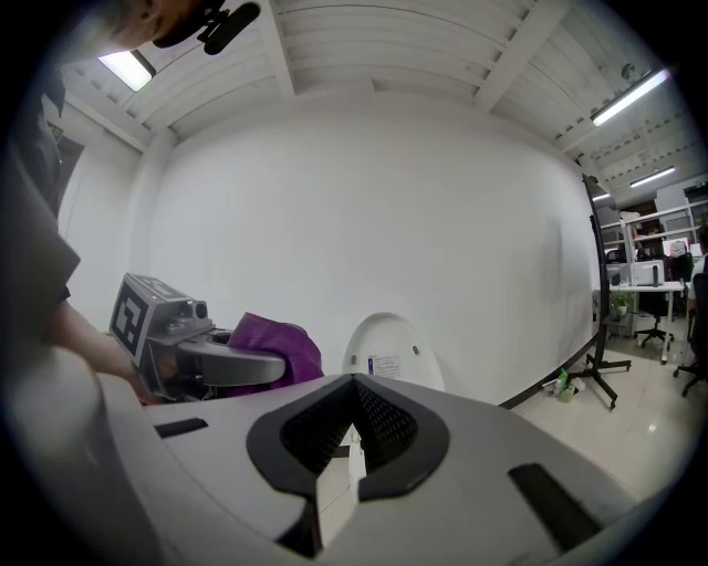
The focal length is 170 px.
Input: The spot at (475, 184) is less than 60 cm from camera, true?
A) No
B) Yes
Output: A)
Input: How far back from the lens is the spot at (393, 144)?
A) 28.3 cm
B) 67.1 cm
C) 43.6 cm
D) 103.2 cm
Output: D)
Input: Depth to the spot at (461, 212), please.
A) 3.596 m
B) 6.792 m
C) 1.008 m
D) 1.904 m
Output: C)
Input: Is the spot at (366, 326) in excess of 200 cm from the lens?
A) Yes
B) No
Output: B)
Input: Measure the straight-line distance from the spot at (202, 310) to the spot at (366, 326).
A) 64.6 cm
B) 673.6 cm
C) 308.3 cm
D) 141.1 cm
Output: A)
